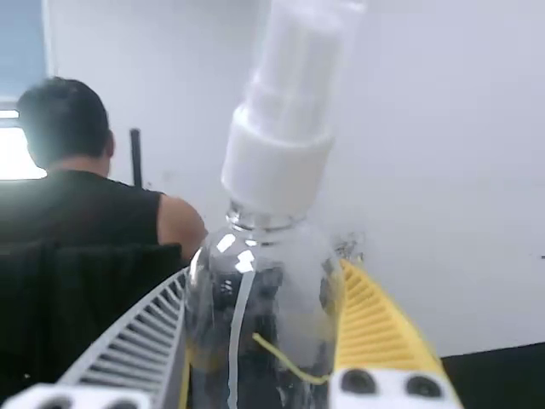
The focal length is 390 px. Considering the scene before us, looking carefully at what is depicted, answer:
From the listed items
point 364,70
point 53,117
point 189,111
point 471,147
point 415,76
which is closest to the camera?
point 53,117

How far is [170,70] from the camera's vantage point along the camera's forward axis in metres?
1.871

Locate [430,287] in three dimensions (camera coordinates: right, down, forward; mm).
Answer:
(477, 251, 1107)

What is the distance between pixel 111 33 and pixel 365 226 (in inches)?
59.32

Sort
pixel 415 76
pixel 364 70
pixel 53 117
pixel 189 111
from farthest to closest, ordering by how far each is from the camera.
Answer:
pixel 189 111 > pixel 364 70 > pixel 415 76 > pixel 53 117

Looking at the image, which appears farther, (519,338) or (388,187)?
(388,187)

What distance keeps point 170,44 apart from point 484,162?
4.922ft

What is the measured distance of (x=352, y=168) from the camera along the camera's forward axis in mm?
1512

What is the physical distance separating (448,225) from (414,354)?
105.0 cm

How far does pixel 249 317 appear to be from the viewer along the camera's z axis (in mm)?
97

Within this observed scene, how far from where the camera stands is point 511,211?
841 mm

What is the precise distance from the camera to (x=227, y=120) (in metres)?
1.871

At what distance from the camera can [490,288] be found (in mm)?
904

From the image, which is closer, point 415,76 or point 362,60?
point 415,76

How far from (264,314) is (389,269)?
4.247 ft

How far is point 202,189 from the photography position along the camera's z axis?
1.938m

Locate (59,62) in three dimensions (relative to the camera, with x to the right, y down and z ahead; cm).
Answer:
(-101.6, -68.2, 193.9)

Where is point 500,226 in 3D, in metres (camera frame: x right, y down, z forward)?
(0.531, 0.060, 0.871)

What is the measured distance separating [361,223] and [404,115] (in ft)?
1.462

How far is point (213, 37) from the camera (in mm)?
1827

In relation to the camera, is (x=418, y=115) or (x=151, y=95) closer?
(x=418, y=115)

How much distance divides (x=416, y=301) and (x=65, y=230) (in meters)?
0.979

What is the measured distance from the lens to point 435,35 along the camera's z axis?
1.051 m
